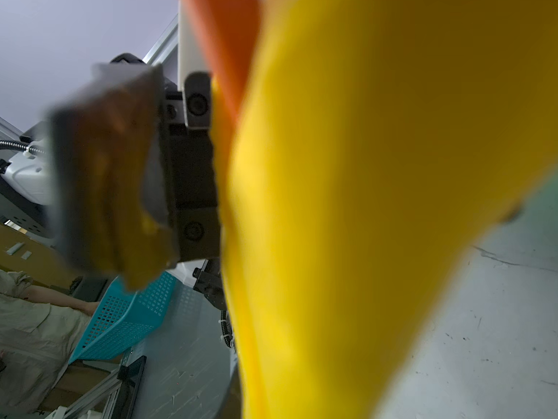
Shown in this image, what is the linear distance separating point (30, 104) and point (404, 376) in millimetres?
791

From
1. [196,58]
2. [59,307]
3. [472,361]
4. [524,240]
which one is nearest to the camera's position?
[196,58]

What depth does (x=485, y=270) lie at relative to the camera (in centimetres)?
26.8

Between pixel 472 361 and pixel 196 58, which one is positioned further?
pixel 472 361

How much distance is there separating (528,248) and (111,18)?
70.3 cm

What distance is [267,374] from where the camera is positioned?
0.07 meters

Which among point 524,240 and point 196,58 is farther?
point 524,240

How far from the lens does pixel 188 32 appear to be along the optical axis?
0.319 feet

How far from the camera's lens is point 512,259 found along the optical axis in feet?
0.85

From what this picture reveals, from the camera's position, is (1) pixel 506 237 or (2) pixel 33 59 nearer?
(1) pixel 506 237

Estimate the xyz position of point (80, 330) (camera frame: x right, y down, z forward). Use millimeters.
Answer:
(-1023, 579, 1237)

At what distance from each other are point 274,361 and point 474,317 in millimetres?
269

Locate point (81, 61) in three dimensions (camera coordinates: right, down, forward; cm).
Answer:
(-39.7, -27.8, 46.6)

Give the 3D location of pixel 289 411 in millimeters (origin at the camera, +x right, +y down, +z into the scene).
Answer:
(2, 46, 61)

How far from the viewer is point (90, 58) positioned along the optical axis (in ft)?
1.52

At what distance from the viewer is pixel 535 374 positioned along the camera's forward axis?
0.21 m

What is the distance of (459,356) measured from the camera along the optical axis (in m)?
0.24

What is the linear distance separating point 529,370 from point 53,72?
80.7 centimetres

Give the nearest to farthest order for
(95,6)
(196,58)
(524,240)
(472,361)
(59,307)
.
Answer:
(196,58) → (472,361) → (524,240) → (95,6) → (59,307)

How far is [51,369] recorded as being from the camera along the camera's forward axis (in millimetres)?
1111

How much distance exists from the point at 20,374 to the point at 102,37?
1369mm

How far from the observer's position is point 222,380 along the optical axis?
16.48 inches

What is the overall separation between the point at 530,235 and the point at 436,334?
0.444 ft
